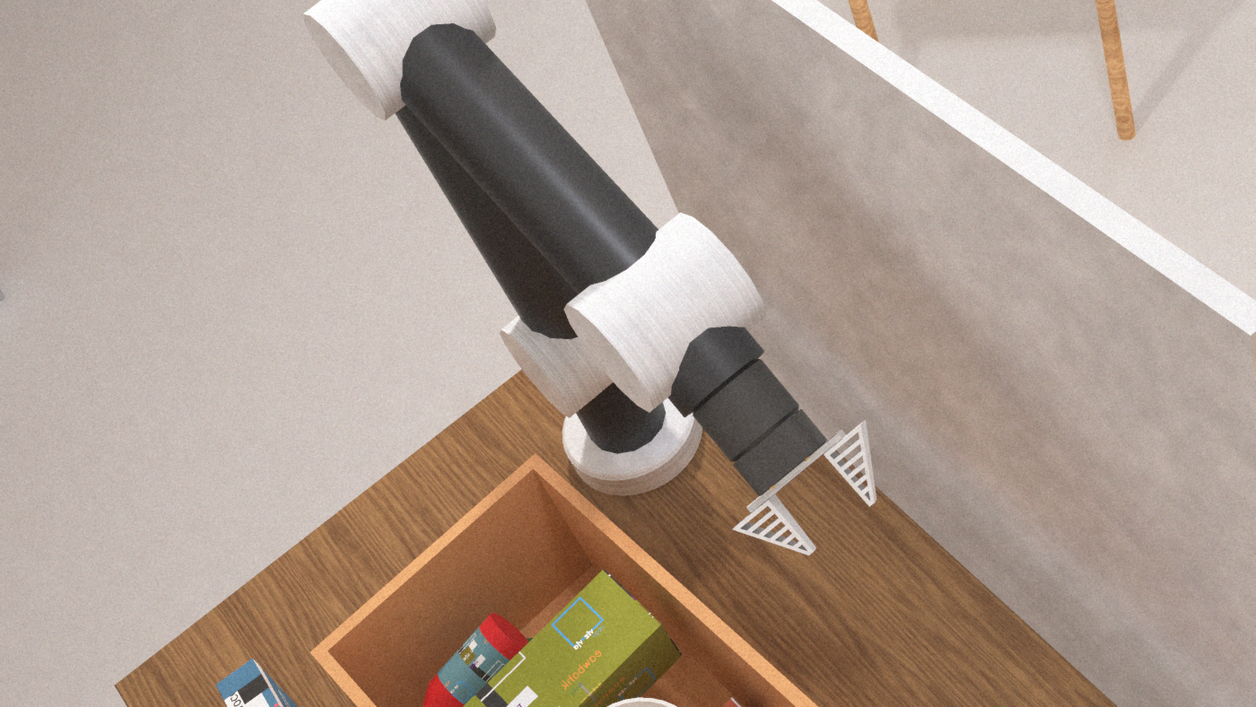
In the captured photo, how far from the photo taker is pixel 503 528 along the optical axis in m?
1.753

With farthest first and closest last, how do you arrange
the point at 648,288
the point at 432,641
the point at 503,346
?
the point at 503,346
the point at 432,641
the point at 648,288

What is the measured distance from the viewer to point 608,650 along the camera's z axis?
1601 mm

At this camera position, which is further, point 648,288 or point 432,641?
point 432,641

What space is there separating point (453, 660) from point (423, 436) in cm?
156.4

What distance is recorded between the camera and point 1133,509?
4.884 ft

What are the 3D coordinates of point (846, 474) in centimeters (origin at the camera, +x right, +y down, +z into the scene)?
(16.0, 8.8, 144.5)

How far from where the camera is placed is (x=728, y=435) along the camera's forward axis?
4.746 feet

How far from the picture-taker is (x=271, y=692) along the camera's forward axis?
66.13 inches

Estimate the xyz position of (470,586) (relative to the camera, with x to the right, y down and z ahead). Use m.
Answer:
(-0.141, 0.208, 1.764)

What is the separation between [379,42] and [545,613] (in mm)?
601

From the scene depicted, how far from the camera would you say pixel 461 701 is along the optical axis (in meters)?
1.707

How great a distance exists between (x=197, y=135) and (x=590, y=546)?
2359 mm

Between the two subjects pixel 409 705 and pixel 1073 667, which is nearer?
pixel 1073 667

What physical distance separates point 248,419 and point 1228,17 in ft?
5.872

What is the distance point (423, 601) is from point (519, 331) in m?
0.254

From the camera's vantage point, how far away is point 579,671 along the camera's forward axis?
1599mm

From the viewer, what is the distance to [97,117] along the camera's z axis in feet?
13.283

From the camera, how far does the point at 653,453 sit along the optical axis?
1.878m

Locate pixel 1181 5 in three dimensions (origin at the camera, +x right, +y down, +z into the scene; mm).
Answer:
(931, -585, 3322)

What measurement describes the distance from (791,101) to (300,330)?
82.60 inches

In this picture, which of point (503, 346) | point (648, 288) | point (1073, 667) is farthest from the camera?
point (503, 346)

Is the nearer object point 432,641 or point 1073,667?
point 1073,667
